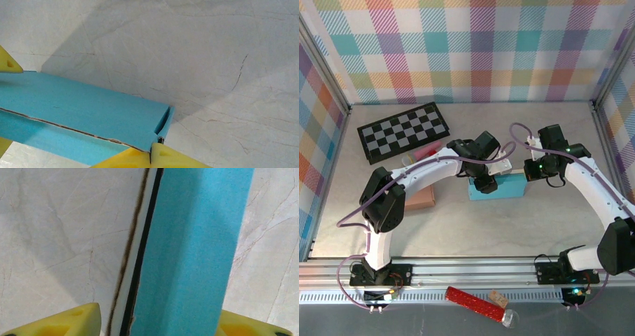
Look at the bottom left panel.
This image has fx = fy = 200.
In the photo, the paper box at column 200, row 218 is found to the right of the gripper.
